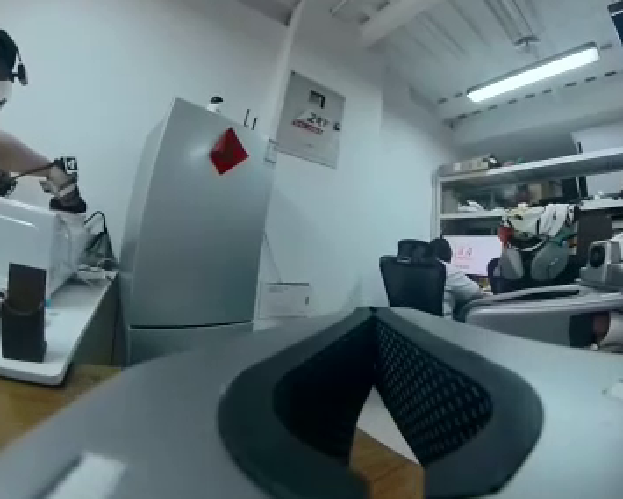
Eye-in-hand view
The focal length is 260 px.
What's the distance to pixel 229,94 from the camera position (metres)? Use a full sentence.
Pixel 229,94 is at a depth of 1.591 m.
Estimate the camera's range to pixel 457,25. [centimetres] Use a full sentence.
The camera sees pixel 457,25 at a depth of 146.4 cm.
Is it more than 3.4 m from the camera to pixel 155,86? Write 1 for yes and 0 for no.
0
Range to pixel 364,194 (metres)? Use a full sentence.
Pixel 364,194 appears at a camera distance of 1.954 m.
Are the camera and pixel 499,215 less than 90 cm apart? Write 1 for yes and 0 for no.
0
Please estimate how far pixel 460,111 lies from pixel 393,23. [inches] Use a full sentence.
The distance of pixel 460,111 from pixel 393,23 is about 70.1 in.
